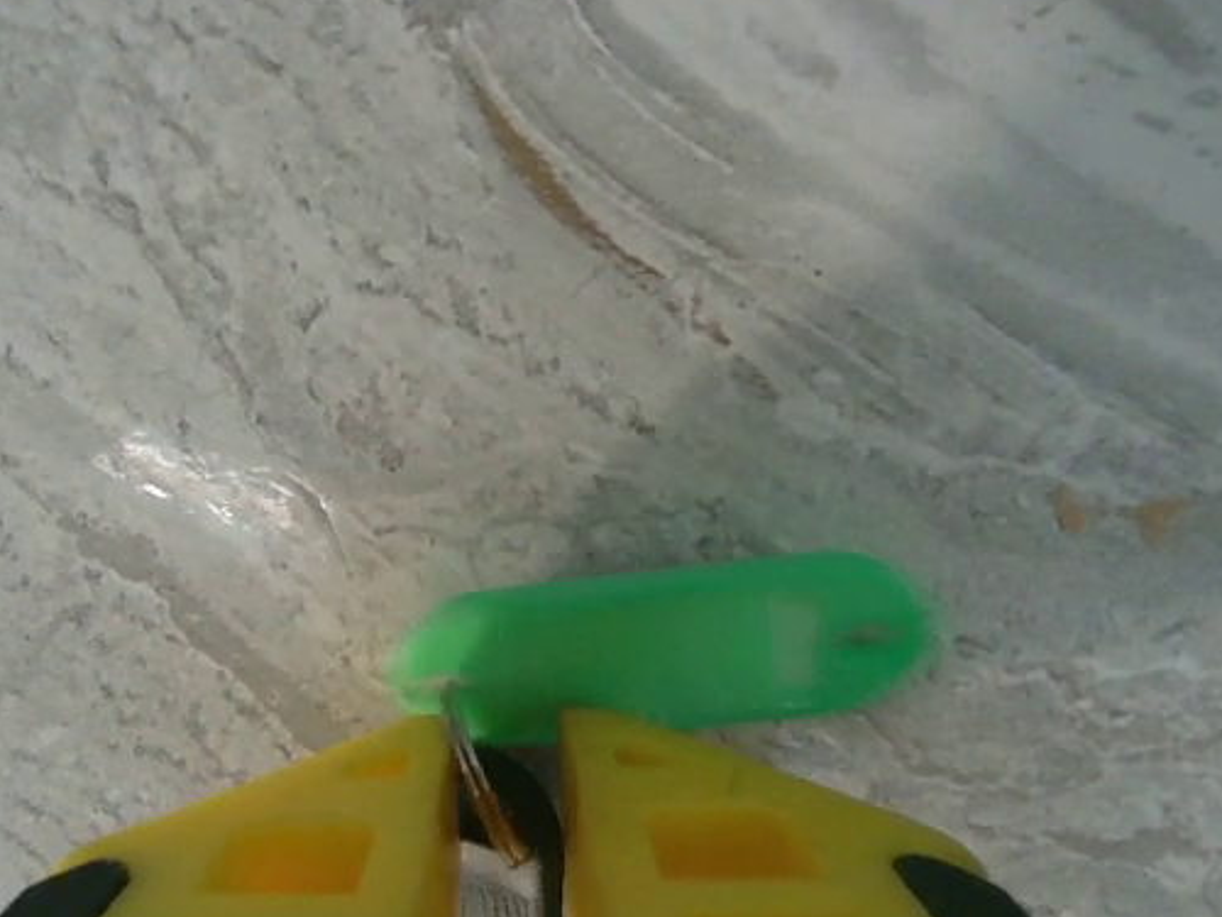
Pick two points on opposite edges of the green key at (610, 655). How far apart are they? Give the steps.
Real size ~ 5.2 cm
Edge pixels: (391, 678), (928, 622)
Size in the image = sqrt((928 - 391)**2 + (678 - 622)**2) = 540 px
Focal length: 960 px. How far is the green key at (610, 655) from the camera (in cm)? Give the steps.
Distance from the camera = focal length * real size / size in the image = 960 * 5.2 / 540 = 9.2 cm
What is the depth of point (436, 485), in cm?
9.2
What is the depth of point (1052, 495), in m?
0.09
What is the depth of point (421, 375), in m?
0.09
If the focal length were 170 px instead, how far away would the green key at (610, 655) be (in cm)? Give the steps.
Distance from the camera = focal length * real size / size in the image = 170 * 5.2 / 540 = 1.6 cm
